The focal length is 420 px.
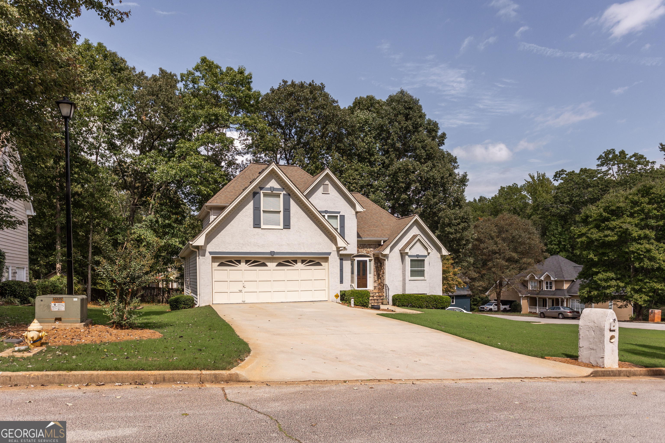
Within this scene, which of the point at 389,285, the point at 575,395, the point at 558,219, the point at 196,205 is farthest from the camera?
the point at 558,219

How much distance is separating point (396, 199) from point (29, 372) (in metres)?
35.4

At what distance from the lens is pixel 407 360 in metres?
9.79

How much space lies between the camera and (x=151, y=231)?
29516 mm

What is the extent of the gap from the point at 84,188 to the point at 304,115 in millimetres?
23390

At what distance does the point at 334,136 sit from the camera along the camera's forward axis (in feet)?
137

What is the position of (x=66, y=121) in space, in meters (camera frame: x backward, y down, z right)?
(-11.85, -2.82, -7.47)

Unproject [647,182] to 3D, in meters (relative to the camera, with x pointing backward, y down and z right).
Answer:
(-35.97, -3.34, 26.91)

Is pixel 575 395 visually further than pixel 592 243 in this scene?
No

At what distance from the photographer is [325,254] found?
23.0 metres

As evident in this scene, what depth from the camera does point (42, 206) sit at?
21156 mm

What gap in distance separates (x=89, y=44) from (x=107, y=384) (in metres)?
32.2

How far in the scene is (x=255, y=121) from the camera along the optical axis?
115 feet

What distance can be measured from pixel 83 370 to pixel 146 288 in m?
26.9

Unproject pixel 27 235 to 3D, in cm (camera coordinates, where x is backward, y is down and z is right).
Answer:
(-2609, 85, -1892)

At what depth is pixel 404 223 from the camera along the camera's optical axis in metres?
28.0

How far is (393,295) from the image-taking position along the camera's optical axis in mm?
26328

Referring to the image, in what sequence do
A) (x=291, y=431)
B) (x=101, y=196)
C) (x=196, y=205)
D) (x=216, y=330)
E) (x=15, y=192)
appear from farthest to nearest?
(x=196, y=205)
(x=101, y=196)
(x=15, y=192)
(x=216, y=330)
(x=291, y=431)

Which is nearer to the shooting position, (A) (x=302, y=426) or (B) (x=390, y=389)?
(A) (x=302, y=426)

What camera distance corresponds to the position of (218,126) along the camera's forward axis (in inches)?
1351

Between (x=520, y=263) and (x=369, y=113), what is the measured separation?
25013mm

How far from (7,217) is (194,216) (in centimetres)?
1844

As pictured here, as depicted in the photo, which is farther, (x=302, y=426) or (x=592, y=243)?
(x=592, y=243)
